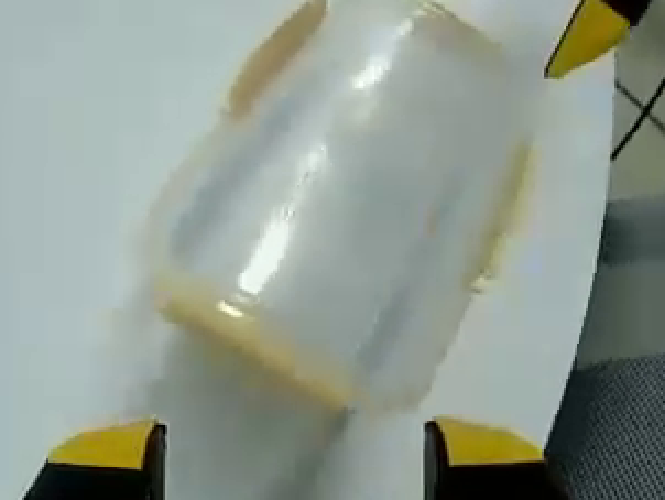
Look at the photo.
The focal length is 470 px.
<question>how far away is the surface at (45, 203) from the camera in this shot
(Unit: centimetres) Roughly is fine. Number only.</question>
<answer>19</answer>
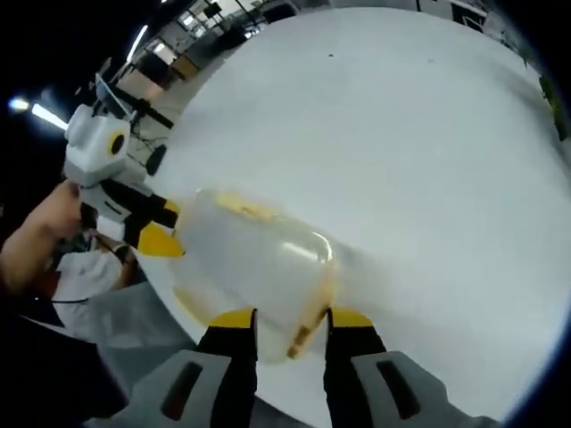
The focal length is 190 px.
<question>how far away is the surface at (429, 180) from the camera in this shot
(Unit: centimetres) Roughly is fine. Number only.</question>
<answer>16</answer>
